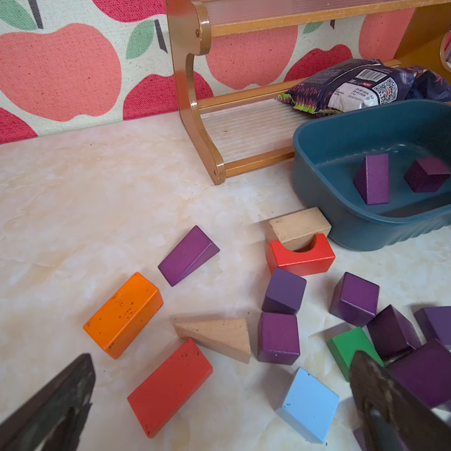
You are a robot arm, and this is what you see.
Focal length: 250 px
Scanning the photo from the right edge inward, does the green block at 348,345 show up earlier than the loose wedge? Yes.
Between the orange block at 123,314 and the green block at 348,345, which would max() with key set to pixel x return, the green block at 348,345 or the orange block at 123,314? The green block.
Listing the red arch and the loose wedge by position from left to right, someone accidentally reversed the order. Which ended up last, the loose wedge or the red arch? The loose wedge.
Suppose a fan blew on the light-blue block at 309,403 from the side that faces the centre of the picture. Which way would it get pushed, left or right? Right.
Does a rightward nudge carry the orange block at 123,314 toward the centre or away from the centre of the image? Toward the centre.
